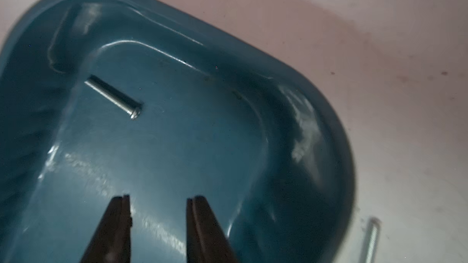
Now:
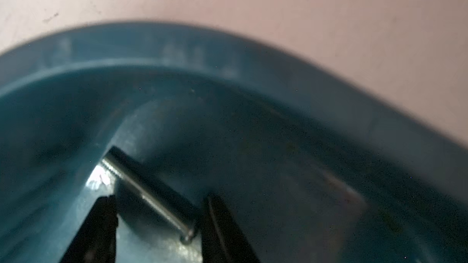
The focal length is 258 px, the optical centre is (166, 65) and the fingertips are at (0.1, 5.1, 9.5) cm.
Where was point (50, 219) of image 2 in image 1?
[56, 122]
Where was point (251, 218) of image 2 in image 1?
[166, 100]
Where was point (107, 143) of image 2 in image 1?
[87, 74]
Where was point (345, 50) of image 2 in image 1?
[208, 8]
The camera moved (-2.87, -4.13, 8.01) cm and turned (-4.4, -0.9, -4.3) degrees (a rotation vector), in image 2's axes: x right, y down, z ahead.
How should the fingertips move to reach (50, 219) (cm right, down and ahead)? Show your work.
Same point in image 1: (56, 122)
Lens distortion: small
Corrected for the turn = (56, 122) rotated by (4.4, 0.9, 4.3) degrees = (59, 93)
Parallax in y = 93 − 219 = -126 px
Pixels from centre = 93 − 65 = 28 px
Depth = (focal length × move down − pixels from centre × move ahead) ÷ parallax = (258 × (-4.13) − 28 × 8.01) ÷ (-126) = (-1065.54 − 224.28) ÷ (-126) = -1289.82 ÷ (-126) = 10.2 cm
Right of the camera ≈ -4.6 cm
Down from the camera ≈ 5.7 cm
Offset = (right, down, depth) − fingertips = (-4.6, 5.7, 10.2) − (0.1, 5.1, 9.5) = (-4.7, 0.6, 0.7) cm
Would closing now pinch that exact spot? maybe
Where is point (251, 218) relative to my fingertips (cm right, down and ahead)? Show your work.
Same point in image 1: (166, 100)
Lens distortion: small
Corrected for the turn = (166, 100) rotated by (4.4, 0.9, 4.3) degrees = (168, 80)
Parallax in y = 80 − 218 = -138 px
Pixels from centre = 80 − 65 = 15 px
Depth = (focal length × move down − pixels from centre × move ahead) ÷ parallax = (258 × (-4.13) − 15 × 8.01) ÷ (-138) = (-1065.54 − 120.15) ÷ (-138) = -1185.69 ÷ (-138) = 8.6 cm
Right of the camera ≈ 2.9 cm
Down from the camera ≈ 4.8 cm
Offset = (right, down, depth) − fingertips = (2.9, 4.8, 8.6) − (0.1, 5.1, 9.5) = (2.8, -0.3, -0.9) cm
Would closing now pinch that exact spot? maybe
